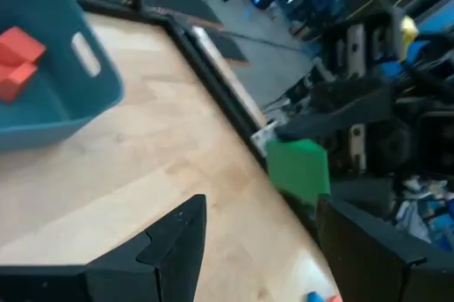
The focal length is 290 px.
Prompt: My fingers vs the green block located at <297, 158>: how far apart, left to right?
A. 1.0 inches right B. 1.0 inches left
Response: A. 1.0 inches right

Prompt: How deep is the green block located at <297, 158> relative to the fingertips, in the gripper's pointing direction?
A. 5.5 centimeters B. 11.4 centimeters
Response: A. 5.5 centimeters

